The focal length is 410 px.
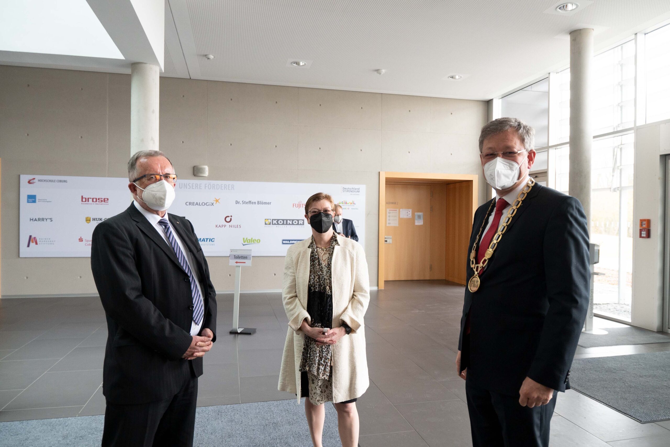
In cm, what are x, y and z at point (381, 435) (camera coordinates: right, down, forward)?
(32, 148, 285)

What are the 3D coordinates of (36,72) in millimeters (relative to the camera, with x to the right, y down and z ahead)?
(-5491, -2785, 7527)

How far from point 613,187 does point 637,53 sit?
1.99 meters

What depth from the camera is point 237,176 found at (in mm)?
8273

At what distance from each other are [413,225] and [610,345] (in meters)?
5.46

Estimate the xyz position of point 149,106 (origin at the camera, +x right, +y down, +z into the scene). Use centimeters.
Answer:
(-227, -143, 500)

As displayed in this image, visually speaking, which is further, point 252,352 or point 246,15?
point 246,15

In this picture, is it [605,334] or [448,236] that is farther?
[448,236]

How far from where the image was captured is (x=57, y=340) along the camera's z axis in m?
4.98

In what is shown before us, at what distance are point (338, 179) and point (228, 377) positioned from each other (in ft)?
18.1

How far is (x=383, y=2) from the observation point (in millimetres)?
5188

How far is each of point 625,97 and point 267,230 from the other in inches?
258

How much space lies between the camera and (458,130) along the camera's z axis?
938 cm

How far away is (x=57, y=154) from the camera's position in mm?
7574

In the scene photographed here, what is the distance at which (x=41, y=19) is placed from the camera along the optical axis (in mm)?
4973

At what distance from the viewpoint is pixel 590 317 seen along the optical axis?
5.72 metres

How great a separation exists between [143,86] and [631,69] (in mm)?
6981

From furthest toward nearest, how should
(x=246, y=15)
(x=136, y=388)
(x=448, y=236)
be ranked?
(x=448, y=236) > (x=246, y=15) > (x=136, y=388)

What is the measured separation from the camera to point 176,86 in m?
8.08

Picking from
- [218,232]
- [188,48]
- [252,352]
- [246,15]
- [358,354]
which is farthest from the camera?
[218,232]

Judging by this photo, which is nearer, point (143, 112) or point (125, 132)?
point (143, 112)

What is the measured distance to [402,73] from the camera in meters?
7.78

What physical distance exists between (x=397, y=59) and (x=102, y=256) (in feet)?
21.4
